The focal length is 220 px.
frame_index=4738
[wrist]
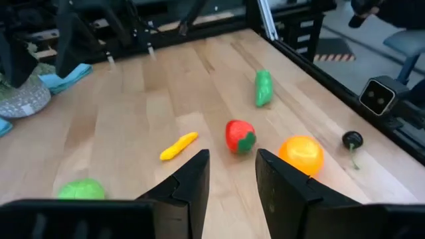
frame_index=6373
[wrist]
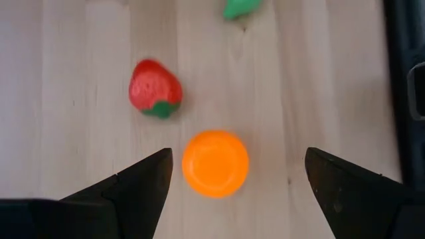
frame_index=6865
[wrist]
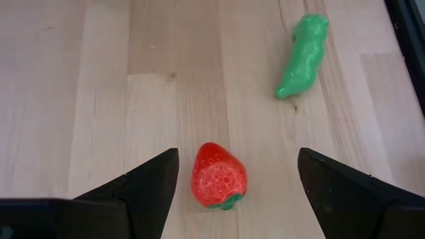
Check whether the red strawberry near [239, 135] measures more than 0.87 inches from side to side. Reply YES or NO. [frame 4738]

YES

